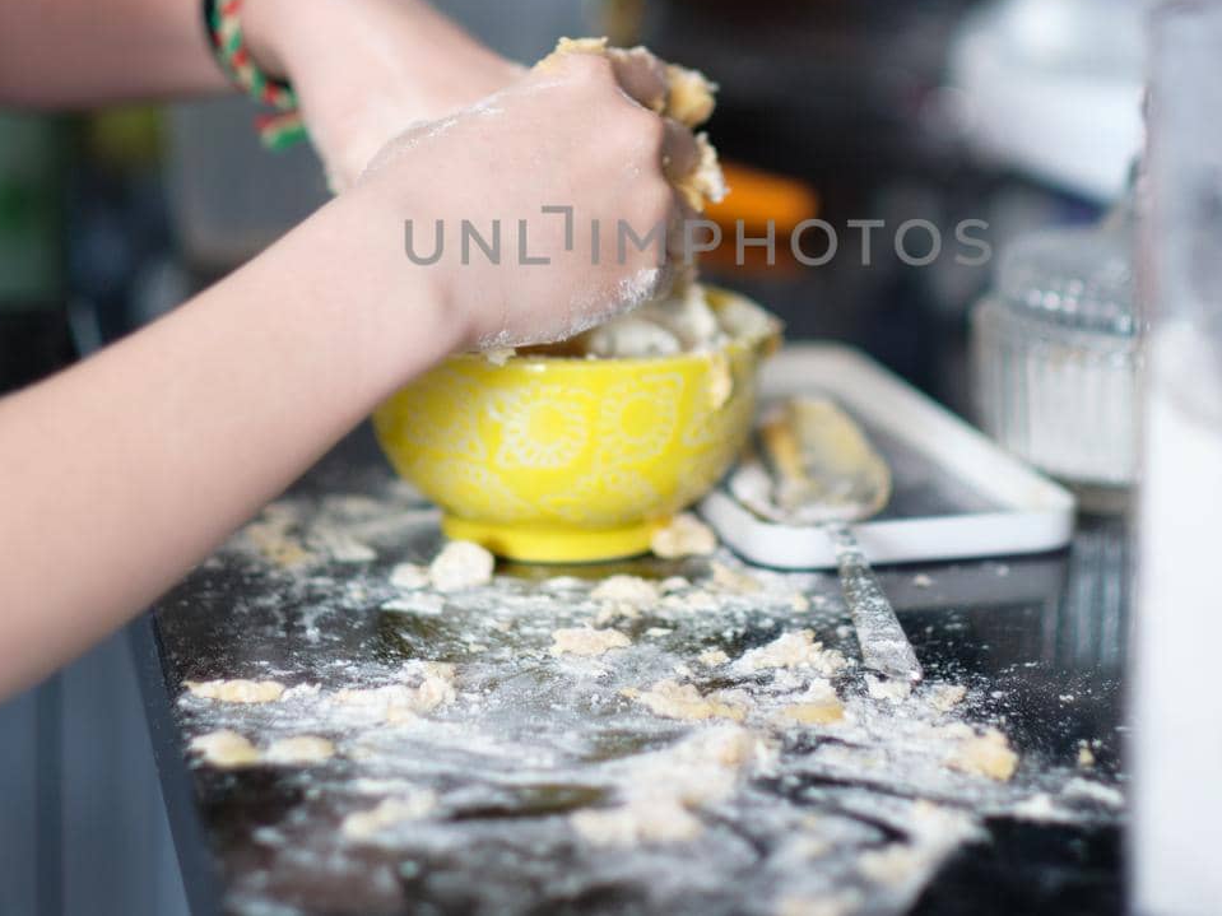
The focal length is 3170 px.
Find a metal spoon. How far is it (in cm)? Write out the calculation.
Position in the image: (828, 498)
Opposite edges: (781, 401), (906, 680)
Span in pixels = sqrt((906 - 781)^2 + (680 - 401)^2) = 306 px
True span: about 10.0 cm
Distance = focal length * true span / span in pixels = 3170 * 10.0 / 306 = 103.6 cm
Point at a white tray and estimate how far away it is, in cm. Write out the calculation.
Position in the image: (924, 477)
Opposite edges: (716, 488), (1071, 517)
Span in pixels = sqrt((1071 - 716)^2 + (517 - 488)^2) = 356 px
True span: about 11.8 cm
Distance = focal length * true span / span in pixels = 3170 * 11.8 / 356 = 105.1 cm
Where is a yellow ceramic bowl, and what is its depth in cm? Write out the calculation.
Position in the image: (576, 442)
Opposite edges: (396, 470), (754, 405)
Span in pixels = sqrt((754 - 396)^2 + (470 - 405)^2) = 364 px
True span: about 11.2 cm
Distance = focal length * true span / span in pixels = 3170 * 11.2 / 364 = 97.5 cm
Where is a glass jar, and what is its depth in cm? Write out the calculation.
Position in the image: (1065, 358)
Opposite edges: (1056, 228), (1083, 503)
Span in pixels = sqrt((1083 - 1056)^2 + (503 - 228)^2) = 276 px
True span: about 9.3 cm
Distance = focal length * true span / span in pixels = 3170 * 9.3 / 276 = 106.8 cm
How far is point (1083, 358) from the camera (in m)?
1.049
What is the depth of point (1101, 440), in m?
1.055
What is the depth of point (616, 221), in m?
0.918
